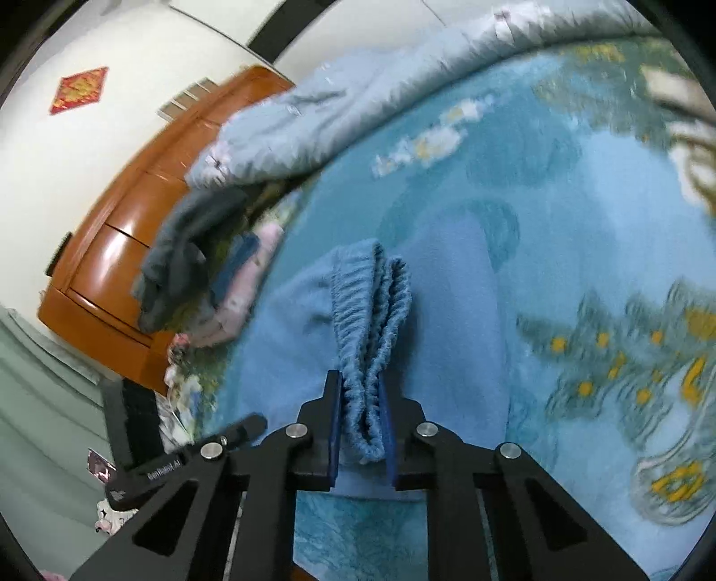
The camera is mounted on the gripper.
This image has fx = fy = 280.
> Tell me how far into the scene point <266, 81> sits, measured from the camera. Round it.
around 1.13 m
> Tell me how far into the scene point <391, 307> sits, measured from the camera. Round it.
around 0.14 m
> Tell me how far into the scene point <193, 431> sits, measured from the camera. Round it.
around 0.41 m
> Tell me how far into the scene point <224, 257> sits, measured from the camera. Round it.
around 0.44 m
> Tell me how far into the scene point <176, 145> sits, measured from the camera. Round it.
around 0.81 m
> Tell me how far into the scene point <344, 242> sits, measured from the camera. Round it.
around 0.34 m
